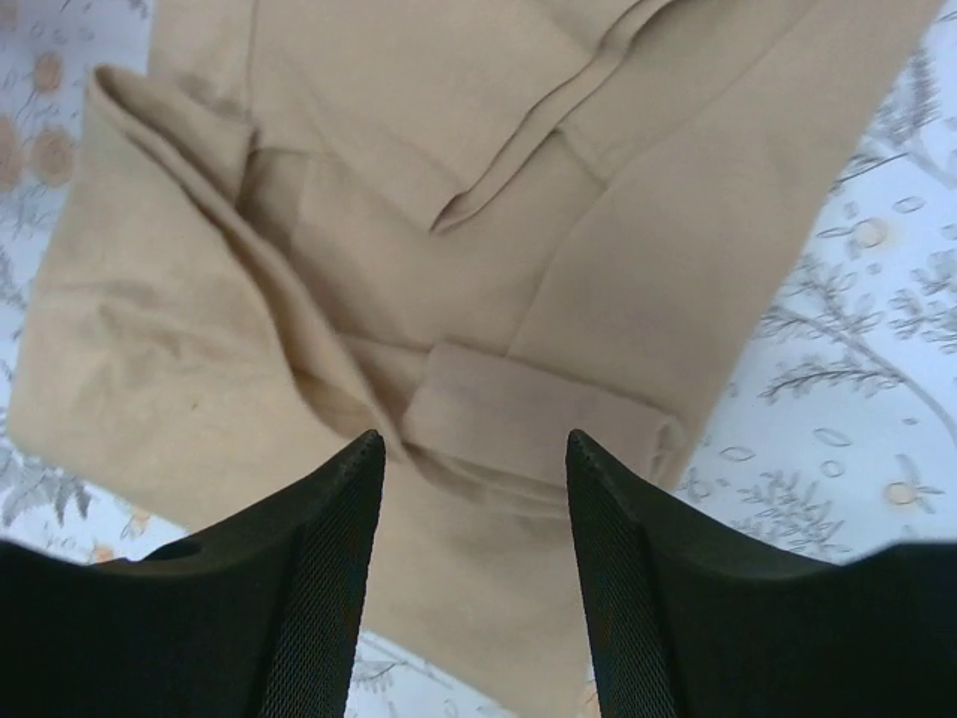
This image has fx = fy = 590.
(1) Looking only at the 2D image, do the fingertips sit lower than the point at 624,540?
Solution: no
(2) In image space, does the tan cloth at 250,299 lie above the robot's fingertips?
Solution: yes
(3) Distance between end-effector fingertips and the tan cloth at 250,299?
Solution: 0.140 m
